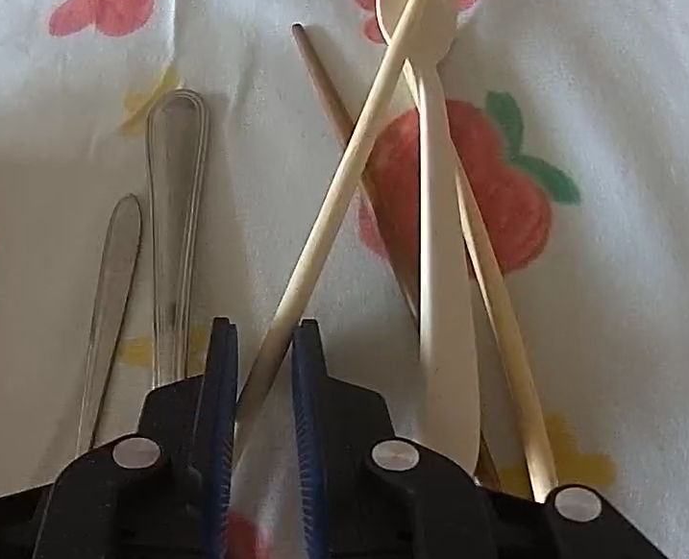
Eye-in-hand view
Query: If I'm looking through this camera, how far away is pixel column 218, row 486? [inches] Roughly is fine.
Result: 3
Query: Give the depth of pixel column 399, row 301 relative to the camera. [inches] Roughly is fine.
Result: 5
Query: What distance is pixel column 486, row 313 from the camera at? [inches] Roughly is fine.
Result: 5
Query: I'd like to know which is nearer the camera: pixel column 337, row 279 or pixel column 316, row 51.
Result: pixel column 337, row 279
Query: Is the camera more than 4 inches away from pixel column 339, row 504?
Result: No
Query: Depth to pixel column 205, row 200, please. [inches] Roughly is fine.
Result: 6
